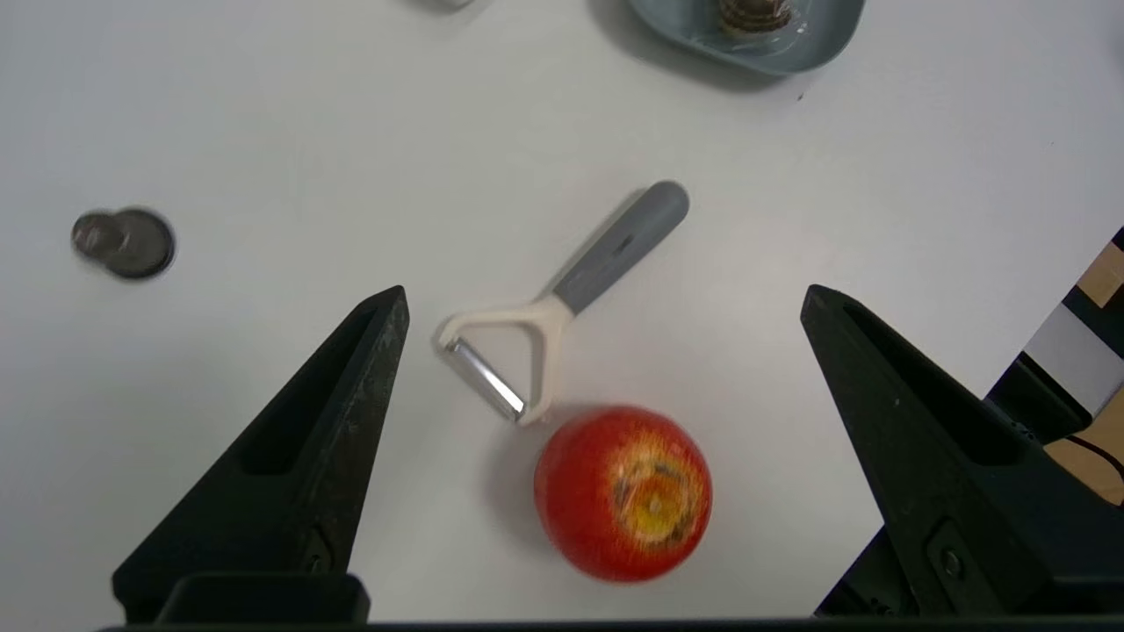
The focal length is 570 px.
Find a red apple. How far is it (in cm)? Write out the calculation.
Location: (622, 477)
Edge pixels: (591, 413), (657, 575)
Size in pixels = √((657 − 591)² + (575 − 413)²) = 175 px
Physical size ≈ 7.1 cm
Distance from the camera = focal length × physical size / size in pixels = 570 × 7.1 / 175 = 23.1 cm
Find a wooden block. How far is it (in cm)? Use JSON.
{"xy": [1102, 279], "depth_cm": 36.2}
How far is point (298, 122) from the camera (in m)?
0.29
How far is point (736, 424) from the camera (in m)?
0.30
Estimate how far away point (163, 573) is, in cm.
6.1
